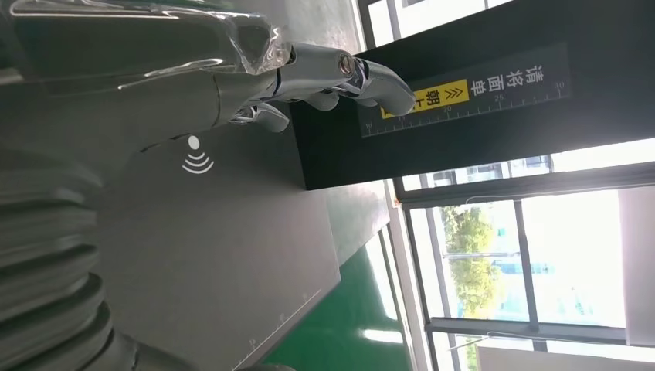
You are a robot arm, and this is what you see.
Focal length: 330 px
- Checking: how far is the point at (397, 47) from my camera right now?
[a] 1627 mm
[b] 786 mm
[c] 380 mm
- [c] 380 mm
